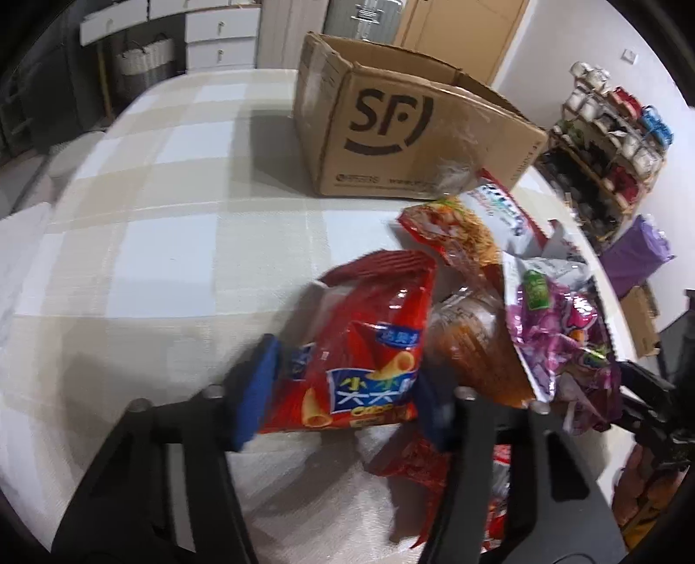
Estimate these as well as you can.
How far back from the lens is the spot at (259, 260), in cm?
approximately 16.8 cm
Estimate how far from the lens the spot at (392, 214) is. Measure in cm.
approximately 21.5 cm
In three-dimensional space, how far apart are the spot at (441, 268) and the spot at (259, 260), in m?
approximately 0.124 m
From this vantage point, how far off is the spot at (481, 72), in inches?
approximately 60.8 in
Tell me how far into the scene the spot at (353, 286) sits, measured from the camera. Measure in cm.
approximately 11.8 cm
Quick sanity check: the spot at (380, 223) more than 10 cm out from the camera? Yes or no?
yes
